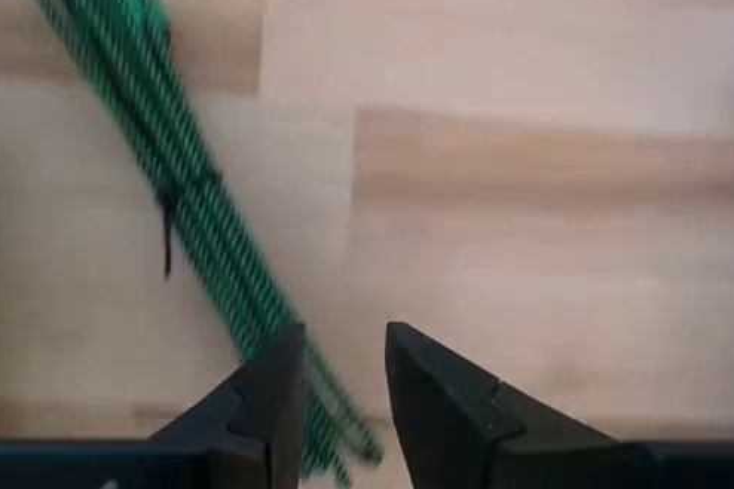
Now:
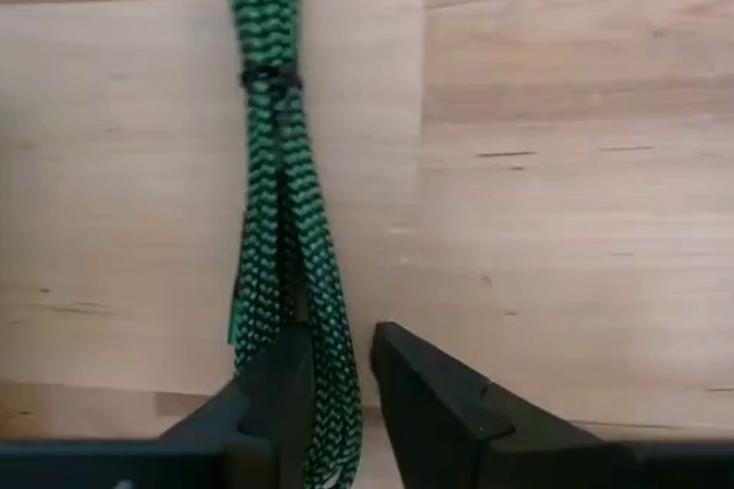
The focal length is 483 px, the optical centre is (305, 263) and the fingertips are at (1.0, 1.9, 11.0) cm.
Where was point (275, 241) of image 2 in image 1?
[234, 278]
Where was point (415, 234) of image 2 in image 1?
[344, 277]
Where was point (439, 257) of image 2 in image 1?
[359, 294]
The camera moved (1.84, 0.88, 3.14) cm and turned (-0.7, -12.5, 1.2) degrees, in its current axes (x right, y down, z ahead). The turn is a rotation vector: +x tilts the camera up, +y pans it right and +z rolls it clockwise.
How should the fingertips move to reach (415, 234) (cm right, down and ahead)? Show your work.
Same point in image 1: (344, 277)
Lens distortion: small
Corrected for the turn = (344, 277) rotated by (0.7, 12.5, -1.2) degrees = (454, 270)
Parallax in x = 454 − 415 = 39 px
Pixels from centre = 454 − 305 = 149 px
Depth = (focal length × move right − pixels from centre × move ahead) / parallax = (483 × 1.84 − 149 × 3.14) / 39 = (888.72 − 467.86) / 39 = 420.86 / 39 = 10.8 cm
Right of the camera = (x − centre x) × depth / focal length = (415 − 305) × 10.8 / 483 = 2.5 cm
Down from the camera = (y − centre y) × depth / focal length = (234 − 263) × 10.8 / 483 = -0.6 cm
Offset = (right, down, depth) − fingertips = (2.5, -0.6, 10.8) − (1.0, 1.9, 11.0) = (1.5, -2.5, -0.2) cm
Between the fingers? no
